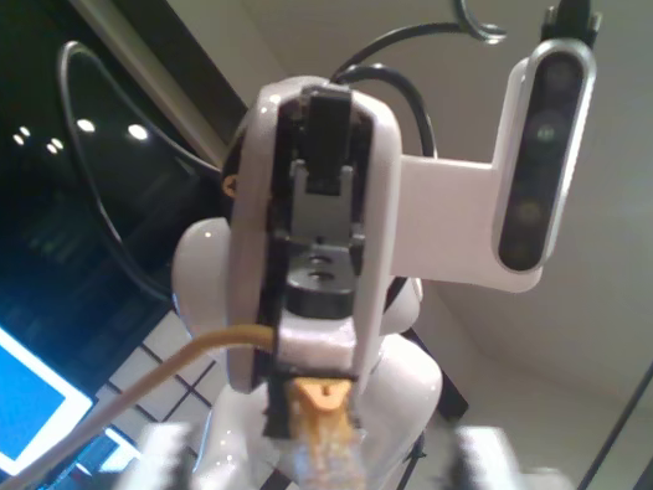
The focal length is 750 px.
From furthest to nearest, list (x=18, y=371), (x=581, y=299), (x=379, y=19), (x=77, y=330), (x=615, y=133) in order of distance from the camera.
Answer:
(x=77, y=330) → (x=581, y=299) → (x=379, y=19) → (x=615, y=133) → (x=18, y=371)

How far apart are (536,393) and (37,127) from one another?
9.717ft

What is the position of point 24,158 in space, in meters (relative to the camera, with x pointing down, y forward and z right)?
(-0.422, 3.758, -1.472)

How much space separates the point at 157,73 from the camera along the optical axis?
145.81 inches

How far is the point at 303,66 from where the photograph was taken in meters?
3.503

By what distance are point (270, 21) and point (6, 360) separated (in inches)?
77.80

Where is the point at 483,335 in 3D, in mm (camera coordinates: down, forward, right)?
(518, 4309, 898)

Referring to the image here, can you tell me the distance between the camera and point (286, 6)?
323.3 centimetres

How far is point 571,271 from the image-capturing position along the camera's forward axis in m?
3.271

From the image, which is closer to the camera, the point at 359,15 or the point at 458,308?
the point at 359,15

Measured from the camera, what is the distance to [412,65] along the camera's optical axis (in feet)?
9.681

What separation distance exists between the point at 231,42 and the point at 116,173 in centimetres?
116.0

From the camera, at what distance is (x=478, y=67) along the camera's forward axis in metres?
2.723

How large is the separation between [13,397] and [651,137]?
2.058 meters

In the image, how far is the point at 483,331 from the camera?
428.1 cm

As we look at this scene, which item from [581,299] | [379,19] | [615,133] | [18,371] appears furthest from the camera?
[581,299]

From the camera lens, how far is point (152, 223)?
14.233 feet

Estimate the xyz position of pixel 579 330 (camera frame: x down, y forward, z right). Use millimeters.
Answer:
(410, 3613, 1210)

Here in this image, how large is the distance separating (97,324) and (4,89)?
1230mm

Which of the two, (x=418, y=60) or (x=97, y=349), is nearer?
(x=418, y=60)

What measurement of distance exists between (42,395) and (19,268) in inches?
72.23

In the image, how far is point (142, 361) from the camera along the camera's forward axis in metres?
4.056

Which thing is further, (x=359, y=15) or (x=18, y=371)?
(x=359, y=15)
